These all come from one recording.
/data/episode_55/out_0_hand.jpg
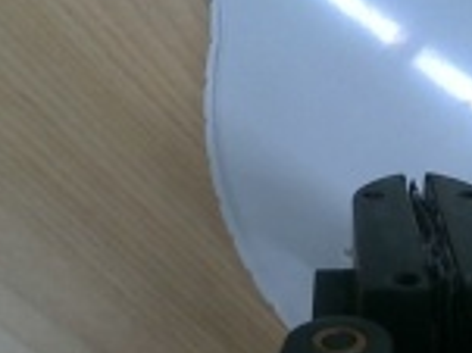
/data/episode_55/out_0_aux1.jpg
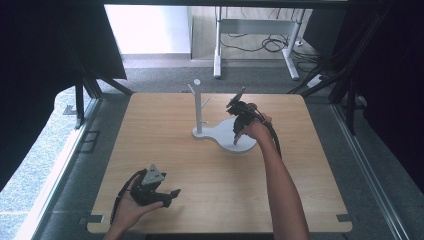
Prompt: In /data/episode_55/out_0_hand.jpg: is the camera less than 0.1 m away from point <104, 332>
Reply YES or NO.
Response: NO

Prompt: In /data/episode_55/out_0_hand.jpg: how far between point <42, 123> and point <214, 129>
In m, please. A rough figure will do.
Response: 0.05 m or so.

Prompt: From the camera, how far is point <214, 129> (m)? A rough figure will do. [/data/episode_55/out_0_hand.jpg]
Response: Maybe 0.17 m.

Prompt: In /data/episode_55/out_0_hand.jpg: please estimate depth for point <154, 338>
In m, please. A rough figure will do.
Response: It's roughly 0.19 m from the lens.

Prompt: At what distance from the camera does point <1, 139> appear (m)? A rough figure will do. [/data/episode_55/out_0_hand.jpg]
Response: Depth: 0.20 m.

